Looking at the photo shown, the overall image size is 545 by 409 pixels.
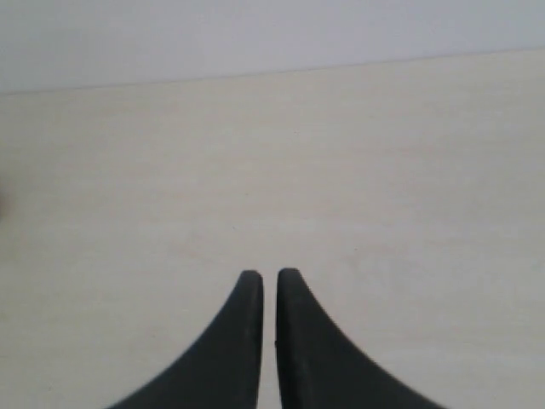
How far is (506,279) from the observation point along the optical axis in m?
0.308

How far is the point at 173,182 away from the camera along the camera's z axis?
46.0 centimetres

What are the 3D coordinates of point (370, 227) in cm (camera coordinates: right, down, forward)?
(8.6, 3.5, 36.7)

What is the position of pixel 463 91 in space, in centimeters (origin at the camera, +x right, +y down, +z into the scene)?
(24.2, -12.0, 53.2)

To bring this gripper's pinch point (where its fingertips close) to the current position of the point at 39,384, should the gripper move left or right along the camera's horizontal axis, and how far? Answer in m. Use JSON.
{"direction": "left", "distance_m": 0.160}

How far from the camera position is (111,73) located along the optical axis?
0.692m

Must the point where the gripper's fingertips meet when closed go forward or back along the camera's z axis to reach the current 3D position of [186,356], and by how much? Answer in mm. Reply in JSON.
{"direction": "back", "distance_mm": 45}

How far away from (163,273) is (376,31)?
450mm

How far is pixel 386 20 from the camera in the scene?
58.9 centimetres

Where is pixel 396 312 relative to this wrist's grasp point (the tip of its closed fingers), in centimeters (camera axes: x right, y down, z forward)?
(8.9, 5.6, 17.8)

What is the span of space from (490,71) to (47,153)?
1.947 feet

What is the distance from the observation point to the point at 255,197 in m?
0.421

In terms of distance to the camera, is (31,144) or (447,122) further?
(31,144)

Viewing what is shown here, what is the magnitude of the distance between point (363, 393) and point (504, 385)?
241 mm

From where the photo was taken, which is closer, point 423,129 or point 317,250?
point 317,250

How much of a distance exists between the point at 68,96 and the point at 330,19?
1.433 feet

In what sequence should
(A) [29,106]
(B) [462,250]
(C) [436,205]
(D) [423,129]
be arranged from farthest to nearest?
(A) [29,106] → (D) [423,129] → (C) [436,205] → (B) [462,250]

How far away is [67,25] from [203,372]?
0.708 meters

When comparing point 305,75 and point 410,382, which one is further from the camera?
point 305,75

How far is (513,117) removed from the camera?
47.2 cm

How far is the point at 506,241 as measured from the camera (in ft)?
1.099

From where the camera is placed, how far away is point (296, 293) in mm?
101

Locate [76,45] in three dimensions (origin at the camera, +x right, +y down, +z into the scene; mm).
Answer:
(-307, -223, 667)

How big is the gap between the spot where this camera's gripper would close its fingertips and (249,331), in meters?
0.036

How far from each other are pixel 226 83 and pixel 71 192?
0.287 meters

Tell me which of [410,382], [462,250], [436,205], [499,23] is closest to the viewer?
[410,382]

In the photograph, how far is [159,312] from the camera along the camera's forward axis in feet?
1.073
